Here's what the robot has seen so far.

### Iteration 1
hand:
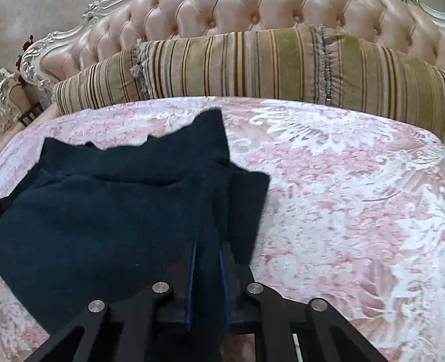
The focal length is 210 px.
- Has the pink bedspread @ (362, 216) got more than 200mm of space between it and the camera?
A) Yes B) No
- B
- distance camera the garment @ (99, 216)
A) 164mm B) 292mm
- A
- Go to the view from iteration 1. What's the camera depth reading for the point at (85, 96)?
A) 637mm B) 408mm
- A
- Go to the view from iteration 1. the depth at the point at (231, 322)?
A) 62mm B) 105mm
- A

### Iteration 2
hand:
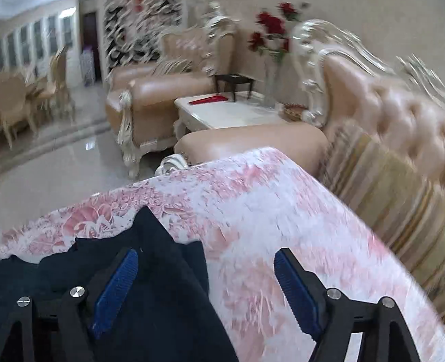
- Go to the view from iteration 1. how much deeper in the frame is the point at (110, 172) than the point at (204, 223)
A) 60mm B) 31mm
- A
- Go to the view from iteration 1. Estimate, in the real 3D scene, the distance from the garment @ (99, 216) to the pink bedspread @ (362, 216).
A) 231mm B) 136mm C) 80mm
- A
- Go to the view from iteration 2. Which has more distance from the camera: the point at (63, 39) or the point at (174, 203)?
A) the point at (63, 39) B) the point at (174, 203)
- A
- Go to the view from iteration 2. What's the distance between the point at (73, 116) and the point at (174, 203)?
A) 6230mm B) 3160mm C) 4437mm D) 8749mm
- B
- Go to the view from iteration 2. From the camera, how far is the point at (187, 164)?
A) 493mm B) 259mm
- A
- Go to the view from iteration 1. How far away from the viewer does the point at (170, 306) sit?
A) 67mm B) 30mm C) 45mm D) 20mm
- A
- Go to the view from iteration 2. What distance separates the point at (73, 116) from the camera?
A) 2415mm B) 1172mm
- A
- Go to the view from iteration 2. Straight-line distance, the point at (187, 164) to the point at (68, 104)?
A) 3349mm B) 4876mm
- A
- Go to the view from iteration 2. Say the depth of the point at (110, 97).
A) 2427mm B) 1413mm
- B
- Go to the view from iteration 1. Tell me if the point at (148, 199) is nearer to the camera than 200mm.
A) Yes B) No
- A
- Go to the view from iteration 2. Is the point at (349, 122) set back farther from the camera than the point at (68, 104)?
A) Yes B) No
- B
